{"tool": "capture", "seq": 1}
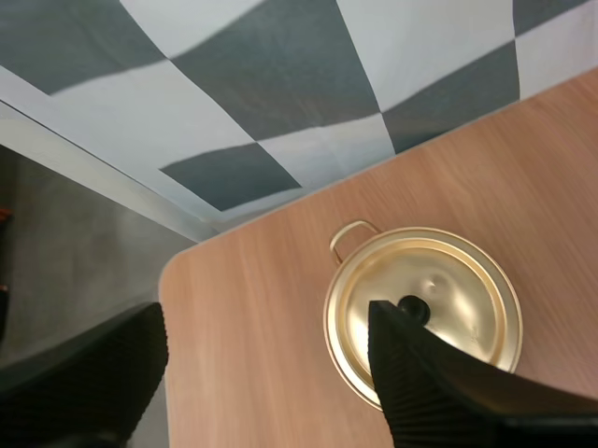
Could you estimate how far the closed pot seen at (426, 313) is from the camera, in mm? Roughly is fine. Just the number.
318
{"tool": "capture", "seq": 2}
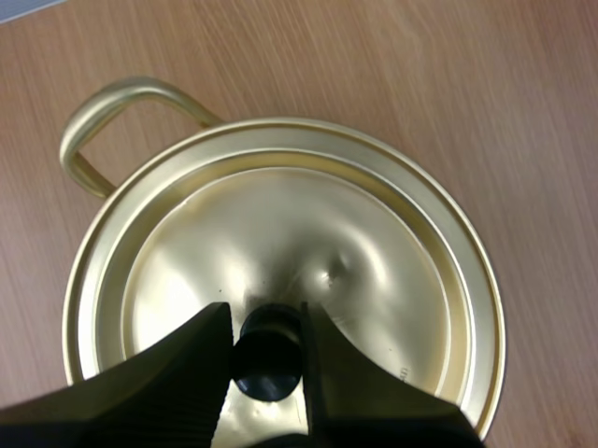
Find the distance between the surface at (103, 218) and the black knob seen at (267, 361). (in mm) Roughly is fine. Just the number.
87
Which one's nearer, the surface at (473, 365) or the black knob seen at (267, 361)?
black knob seen at (267, 361)
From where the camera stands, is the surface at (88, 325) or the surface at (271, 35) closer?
surface at (88, 325)
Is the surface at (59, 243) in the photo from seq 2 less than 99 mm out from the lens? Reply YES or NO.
NO.
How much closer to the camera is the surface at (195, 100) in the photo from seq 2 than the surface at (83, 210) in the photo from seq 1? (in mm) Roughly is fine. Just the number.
1618
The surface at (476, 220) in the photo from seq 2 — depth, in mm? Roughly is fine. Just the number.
204
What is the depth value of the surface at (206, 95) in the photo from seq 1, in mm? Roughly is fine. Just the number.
384
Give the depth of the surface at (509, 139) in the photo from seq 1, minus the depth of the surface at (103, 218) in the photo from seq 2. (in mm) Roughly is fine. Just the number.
278
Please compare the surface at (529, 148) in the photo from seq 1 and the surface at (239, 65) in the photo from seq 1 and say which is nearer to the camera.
surface at (239, 65) in the photo from seq 1
